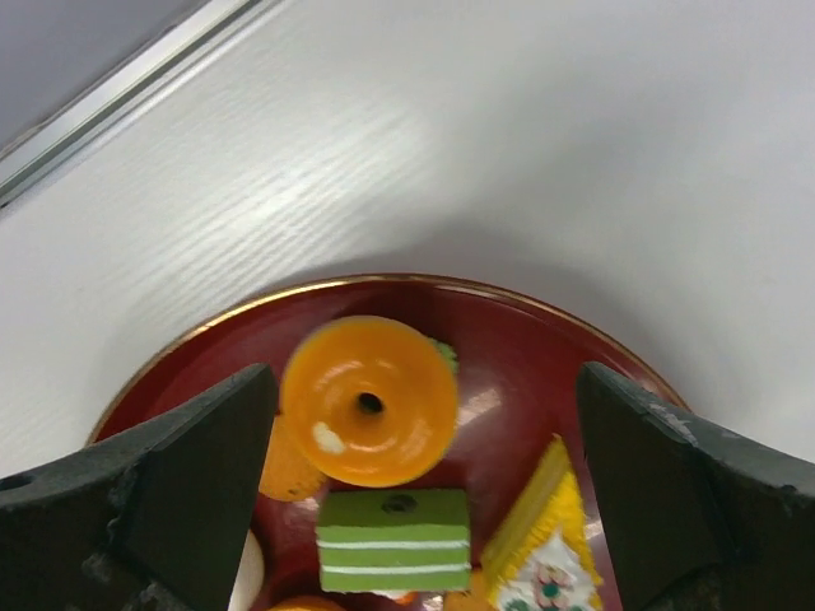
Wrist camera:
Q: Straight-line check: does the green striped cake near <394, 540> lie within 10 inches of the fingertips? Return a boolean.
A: True
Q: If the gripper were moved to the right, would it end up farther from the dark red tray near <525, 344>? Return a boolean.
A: False
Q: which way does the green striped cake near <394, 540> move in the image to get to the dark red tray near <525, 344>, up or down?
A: Up
